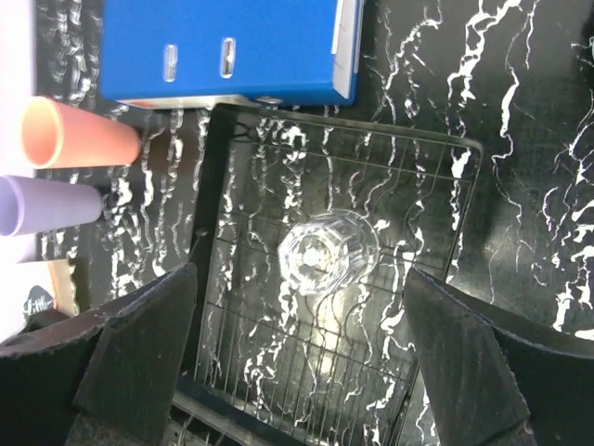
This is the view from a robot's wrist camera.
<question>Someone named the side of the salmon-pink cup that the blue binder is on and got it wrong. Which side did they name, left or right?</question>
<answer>left</answer>
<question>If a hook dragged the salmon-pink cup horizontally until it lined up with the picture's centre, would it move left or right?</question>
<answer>right</answer>
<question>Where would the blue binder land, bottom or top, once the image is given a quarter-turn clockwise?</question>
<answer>top</answer>
